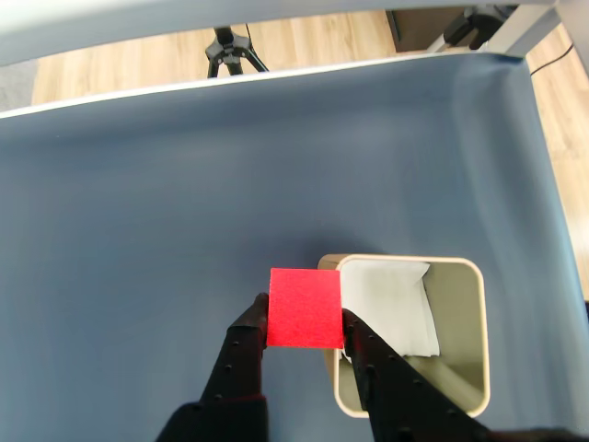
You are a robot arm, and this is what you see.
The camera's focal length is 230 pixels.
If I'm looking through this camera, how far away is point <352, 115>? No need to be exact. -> 25 centimetres
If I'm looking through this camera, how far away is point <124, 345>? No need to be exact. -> 22 centimetres
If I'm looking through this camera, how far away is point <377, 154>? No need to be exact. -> 25 centimetres
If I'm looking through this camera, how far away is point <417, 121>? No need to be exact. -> 25 centimetres
